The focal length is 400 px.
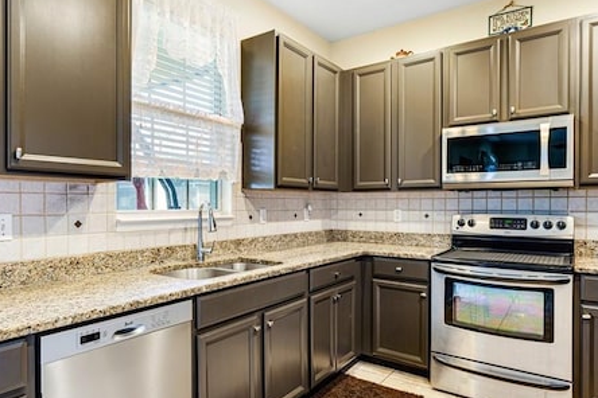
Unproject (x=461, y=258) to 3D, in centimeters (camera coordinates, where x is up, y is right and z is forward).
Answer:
(-41, 107, 279)

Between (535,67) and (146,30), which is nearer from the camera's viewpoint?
(146,30)

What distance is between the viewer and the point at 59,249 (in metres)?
1.84

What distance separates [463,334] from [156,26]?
2.68 meters

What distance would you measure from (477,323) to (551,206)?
3.43 ft

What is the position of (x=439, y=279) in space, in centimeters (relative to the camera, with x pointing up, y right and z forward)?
(-56, 95, 283)

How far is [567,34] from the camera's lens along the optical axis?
2766mm

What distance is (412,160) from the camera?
330 centimetres

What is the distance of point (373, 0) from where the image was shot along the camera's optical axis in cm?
331

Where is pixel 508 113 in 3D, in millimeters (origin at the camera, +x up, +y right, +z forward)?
(563, 1394, 2906)

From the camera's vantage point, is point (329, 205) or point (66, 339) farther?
point (329, 205)

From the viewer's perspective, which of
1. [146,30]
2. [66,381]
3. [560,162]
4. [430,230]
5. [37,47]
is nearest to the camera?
[66,381]

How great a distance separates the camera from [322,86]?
10.9 ft

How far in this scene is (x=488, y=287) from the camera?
8.70ft

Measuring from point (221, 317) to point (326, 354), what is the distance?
45.1 inches

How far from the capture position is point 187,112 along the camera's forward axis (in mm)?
2457

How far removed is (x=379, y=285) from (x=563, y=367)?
3.92ft

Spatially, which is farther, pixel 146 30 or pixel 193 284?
pixel 146 30

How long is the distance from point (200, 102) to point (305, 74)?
91 cm

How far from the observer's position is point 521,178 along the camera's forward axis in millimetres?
2799

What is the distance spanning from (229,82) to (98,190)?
1.17 meters

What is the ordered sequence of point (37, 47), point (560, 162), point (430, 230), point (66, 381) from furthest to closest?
1. point (430, 230)
2. point (560, 162)
3. point (37, 47)
4. point (66, 381)

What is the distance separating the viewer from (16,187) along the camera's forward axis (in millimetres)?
1701
